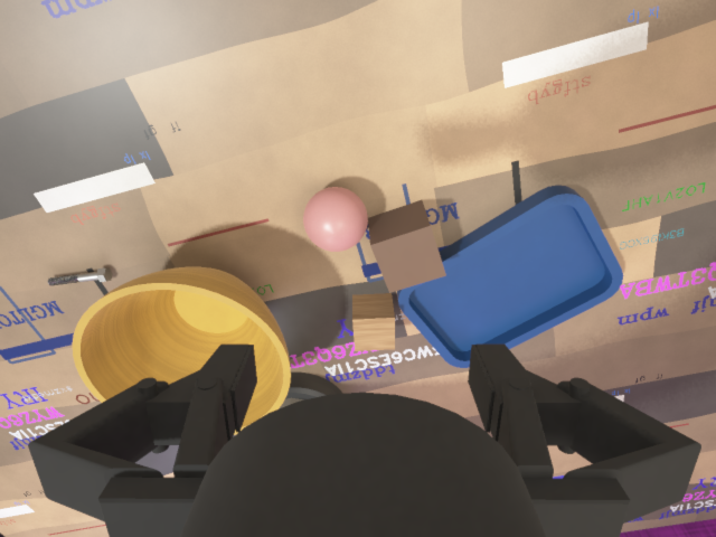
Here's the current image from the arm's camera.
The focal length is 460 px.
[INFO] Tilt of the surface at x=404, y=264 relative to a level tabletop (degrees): 0
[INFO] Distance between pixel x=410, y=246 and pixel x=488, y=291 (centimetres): 9.3
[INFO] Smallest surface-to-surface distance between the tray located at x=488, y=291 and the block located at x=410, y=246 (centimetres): 0.5
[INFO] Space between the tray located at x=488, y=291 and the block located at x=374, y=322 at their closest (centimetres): 0.4
